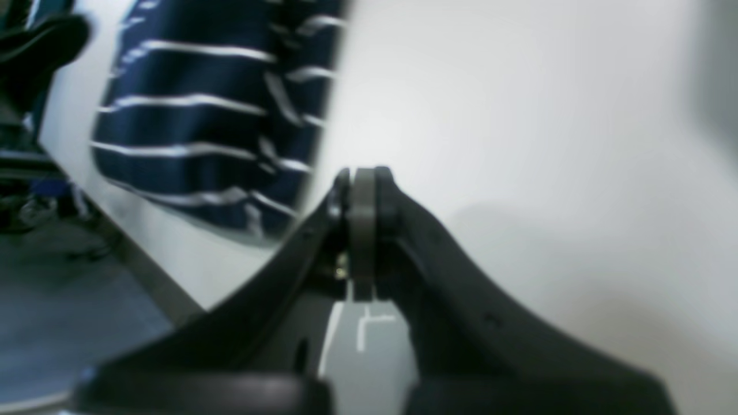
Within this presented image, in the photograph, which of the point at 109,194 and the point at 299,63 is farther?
the point at 109,194

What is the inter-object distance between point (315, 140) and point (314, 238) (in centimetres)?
11.9

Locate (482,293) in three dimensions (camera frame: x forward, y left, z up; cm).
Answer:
(6.4, -2.3, -1.7)

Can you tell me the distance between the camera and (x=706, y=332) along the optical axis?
0.10 meters

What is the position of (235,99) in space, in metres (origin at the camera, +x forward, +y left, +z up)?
(0.204, 0.087, 0.070)

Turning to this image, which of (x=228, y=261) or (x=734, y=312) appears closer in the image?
(x=734, y=312)

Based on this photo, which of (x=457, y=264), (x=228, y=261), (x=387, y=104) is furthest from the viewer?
(x=228, y=261)

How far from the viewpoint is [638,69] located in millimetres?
104

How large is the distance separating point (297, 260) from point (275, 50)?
179 mm

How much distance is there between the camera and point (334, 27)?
18.0cm

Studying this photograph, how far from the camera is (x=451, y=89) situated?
141 mm

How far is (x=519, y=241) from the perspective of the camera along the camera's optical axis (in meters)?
0.12

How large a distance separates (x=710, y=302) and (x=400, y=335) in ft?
0.37

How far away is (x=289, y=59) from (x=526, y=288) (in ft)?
0.62

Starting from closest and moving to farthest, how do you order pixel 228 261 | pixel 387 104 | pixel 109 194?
1. pixel 387 104
2. pixel 228 261
3. pixel 109 194

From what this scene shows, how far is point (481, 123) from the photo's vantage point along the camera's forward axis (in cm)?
13.4

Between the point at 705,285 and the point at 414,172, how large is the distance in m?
0.11

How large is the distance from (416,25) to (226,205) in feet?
0.52

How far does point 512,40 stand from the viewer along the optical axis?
12.7cm

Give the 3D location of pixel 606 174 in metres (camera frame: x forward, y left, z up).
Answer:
(0.110, -0.083, 0.012)

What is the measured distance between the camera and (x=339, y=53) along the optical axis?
178mm

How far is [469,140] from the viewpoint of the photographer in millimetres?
137
